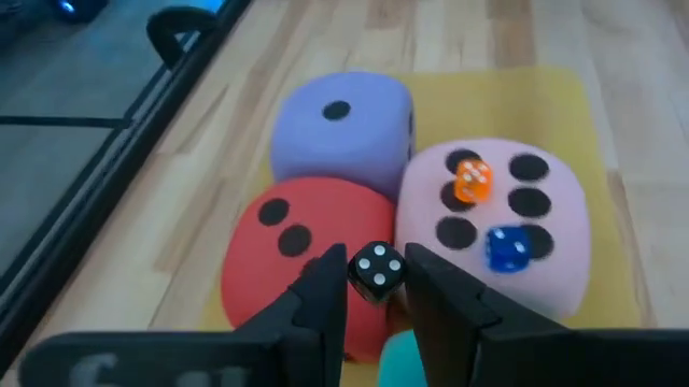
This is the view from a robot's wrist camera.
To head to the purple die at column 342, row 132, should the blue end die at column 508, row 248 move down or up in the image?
Up.
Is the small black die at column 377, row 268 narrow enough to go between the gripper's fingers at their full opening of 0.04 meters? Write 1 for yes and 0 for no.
1
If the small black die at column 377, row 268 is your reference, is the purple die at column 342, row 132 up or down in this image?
Up.
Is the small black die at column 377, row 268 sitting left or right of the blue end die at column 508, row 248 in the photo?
Left.
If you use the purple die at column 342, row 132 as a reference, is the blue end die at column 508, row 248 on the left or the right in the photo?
Right.
